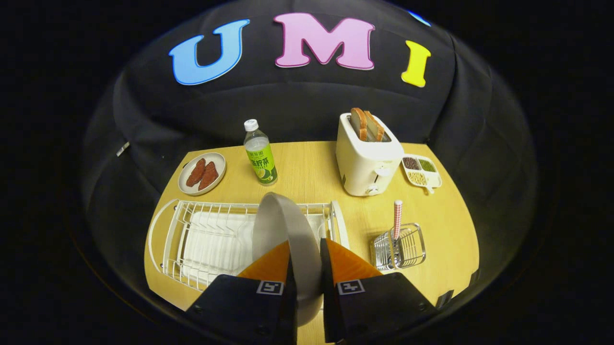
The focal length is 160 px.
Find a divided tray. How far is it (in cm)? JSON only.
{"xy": [422, 170], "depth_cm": 44.6}
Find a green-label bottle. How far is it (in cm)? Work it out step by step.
Pixel: (259, 153)
Edge pixels: (247, 156), (271, 147)
Size in pixels = sqrt((271 - 247)**2 + (156 - 147)**2) = 26 px
Actual size ~ 6.0 cm
Distance from the camera = focal length * actual size / size in pixels = 160 * 6.0 / 26 = 36.9 cm
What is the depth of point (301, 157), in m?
0.527
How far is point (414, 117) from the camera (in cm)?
60.6
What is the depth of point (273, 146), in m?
0.573
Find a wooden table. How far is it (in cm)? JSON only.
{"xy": [312, 167], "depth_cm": 49.1}
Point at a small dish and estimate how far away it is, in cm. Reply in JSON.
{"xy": [202, 173], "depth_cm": 44.4}
